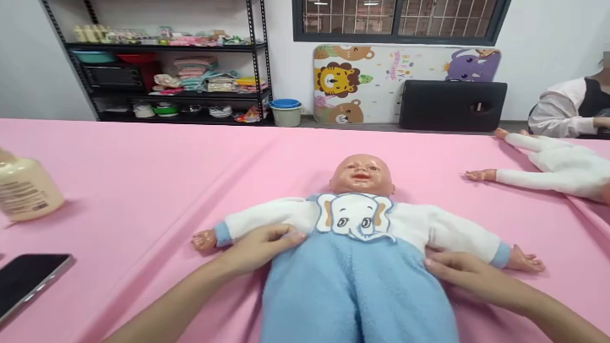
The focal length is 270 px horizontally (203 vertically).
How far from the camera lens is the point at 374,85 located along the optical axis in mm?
2140

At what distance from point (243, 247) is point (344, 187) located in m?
0.180

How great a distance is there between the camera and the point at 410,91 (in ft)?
7.163

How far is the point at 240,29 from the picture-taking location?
1.958m

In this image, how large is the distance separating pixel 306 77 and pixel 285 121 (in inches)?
21.31

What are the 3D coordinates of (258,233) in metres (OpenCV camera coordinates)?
(-0.060, 0.105, 0.407)

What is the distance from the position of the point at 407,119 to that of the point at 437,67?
2.154ft

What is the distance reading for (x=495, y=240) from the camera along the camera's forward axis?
0.398 m

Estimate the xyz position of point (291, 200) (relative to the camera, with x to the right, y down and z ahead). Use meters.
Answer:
(-0.019, 0.059, 0.476)

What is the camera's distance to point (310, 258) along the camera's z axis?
0.367 m

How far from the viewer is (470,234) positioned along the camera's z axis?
1.323 feet

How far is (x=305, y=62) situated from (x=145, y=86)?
55.75 inches

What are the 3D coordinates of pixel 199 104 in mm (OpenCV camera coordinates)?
(-952, -801, 2411)

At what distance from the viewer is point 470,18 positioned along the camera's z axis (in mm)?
1926

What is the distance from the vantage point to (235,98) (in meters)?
2.289

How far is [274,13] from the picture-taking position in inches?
70.84

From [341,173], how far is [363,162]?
0.165 ft
